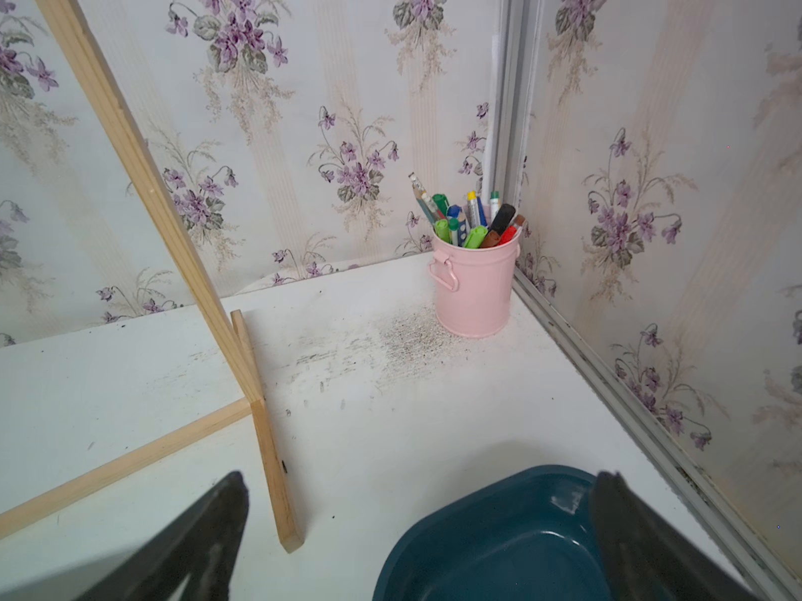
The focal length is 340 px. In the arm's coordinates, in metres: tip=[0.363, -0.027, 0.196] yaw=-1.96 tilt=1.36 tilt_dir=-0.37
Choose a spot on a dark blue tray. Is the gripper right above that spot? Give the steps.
Dark blue tray: pixel (503, 541)
Where the gripper would land: below the image
Offset right in the image ≈ 0.049 m
Offset up in the image ≈ 0.044 m
Image right, in the arm's axes = (cos(yaw), sin(yaw)) = (cos(-1.96), sin(-1.96)) = (-0.379, -0.925)
Image up, in the arm's axes = (-sin(yaw), cos(yaw)) = (0.925, -0.379)
Move = offset right × image right + offset up × image up = 0.049 × (-0.379, -0.925) + 0.044 × (0.925, -0.379) = (0.022, -0.062) m
New position = tip + move = (0.363, -0.027) + (0.022, -0.062) = (0.385, -0.089) m
Distance to move = √(0.022² + (-0.062)²) = 0.066 m
Lined up (within 0.02 m)? 0.066 ≥ 0.02, so no
